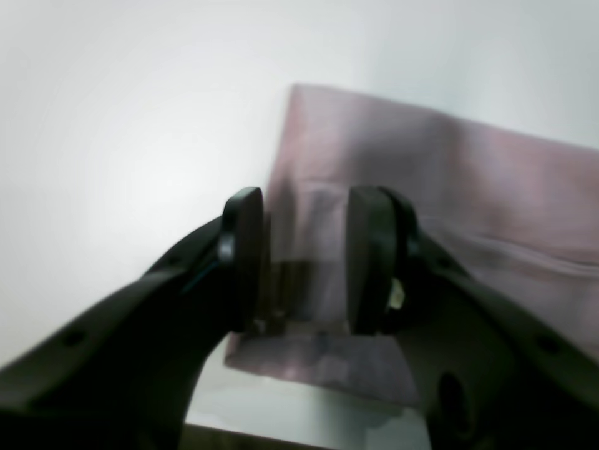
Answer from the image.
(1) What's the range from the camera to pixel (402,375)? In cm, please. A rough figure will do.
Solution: 16 centimetres
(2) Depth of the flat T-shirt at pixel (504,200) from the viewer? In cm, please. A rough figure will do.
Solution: 16 centimetres
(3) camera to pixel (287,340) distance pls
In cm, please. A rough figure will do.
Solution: 16 centimetres
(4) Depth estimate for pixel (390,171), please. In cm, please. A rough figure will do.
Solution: 16 centimetres
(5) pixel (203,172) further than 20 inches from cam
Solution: Nope
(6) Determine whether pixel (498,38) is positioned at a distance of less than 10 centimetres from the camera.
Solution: Nope
